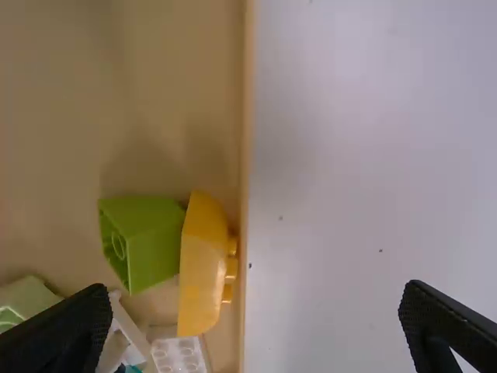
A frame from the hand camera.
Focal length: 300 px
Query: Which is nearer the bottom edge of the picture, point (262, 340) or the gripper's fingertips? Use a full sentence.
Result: Point (262, 340) is closer to the bottom edge than the gripper's fingertips.
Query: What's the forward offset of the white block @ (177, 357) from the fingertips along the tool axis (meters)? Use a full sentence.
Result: To be level with the white block @ (177, 357), the gripper must still advance 0.055 m.
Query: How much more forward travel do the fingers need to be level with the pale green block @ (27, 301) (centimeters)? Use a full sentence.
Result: The forward distance from the fingertips along the gripper's pointing direction to the pale green block @ (27, 301) is 3.8 cm.
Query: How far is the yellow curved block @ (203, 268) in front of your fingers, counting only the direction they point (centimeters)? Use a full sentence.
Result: Moving straight along its axis, the tool tip reaches the level of the yellow curved block @ (203, 268) after 2.9 cm.
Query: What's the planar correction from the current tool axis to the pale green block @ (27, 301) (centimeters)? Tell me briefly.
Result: Shift 11.2 cm left and 4.2 cm down.
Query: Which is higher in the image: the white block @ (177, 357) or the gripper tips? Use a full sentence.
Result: The gripper tips are higher in the image.
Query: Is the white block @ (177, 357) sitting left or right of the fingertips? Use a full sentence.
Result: From the hand's current position, the white block @ (177, 357) is to the left.
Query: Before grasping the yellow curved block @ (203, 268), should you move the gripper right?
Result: No
